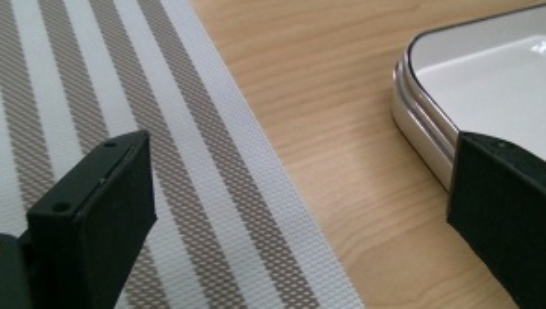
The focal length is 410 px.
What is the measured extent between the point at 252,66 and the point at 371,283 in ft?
0.363

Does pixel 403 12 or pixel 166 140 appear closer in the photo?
pixel 166 140

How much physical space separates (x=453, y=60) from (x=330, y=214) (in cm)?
12.0

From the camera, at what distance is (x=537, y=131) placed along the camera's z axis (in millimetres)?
207

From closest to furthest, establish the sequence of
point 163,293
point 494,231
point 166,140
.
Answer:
point 494,231
point 163,293
point 166,140

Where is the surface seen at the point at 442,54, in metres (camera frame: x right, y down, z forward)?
(0.088, -0.052, 0.209)

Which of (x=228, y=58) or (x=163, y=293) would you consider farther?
(x=228, y=58)

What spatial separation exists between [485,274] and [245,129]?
112mm

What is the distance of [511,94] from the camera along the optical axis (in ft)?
0.715

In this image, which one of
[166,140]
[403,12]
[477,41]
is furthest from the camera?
[403,12]

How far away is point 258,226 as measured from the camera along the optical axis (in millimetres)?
151

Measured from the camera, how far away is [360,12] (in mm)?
239

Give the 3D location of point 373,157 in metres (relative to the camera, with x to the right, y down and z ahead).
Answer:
(0.045, 0.001, 0.181)

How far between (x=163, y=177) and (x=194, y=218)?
2.0cm

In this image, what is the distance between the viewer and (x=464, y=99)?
208 mm

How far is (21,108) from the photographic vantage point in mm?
155

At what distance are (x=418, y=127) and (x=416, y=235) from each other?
0.148ft

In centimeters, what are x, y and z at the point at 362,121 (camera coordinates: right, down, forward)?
(4.2, -1.6, 19.1)

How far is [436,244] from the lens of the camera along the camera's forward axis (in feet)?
0.539

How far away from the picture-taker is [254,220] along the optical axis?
15.2cm

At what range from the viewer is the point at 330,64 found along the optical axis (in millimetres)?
208

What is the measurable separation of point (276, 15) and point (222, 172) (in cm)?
10.5
